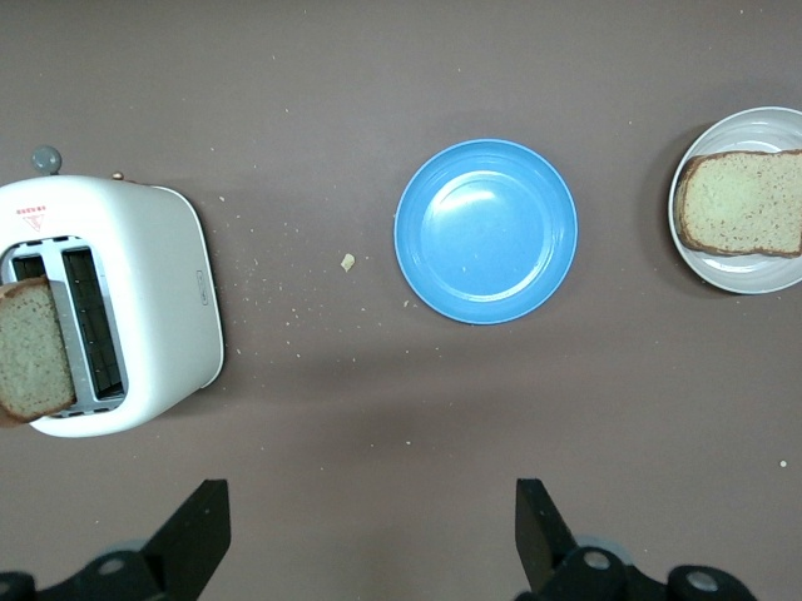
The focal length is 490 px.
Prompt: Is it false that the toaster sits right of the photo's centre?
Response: yes

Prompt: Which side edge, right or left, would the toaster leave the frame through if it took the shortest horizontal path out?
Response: left

